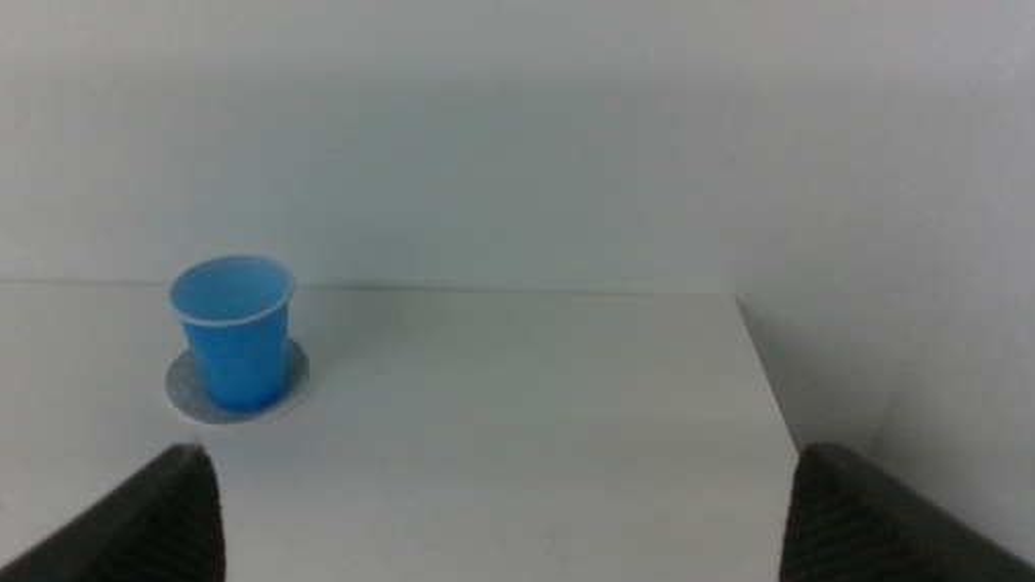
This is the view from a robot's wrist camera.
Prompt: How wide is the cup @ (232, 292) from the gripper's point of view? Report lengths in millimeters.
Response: Just about 58 mm.

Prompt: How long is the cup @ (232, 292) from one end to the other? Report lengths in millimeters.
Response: Somewhere around 94 mm.

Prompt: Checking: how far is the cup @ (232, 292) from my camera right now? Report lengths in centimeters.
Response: About 57.1 cm from the camera.

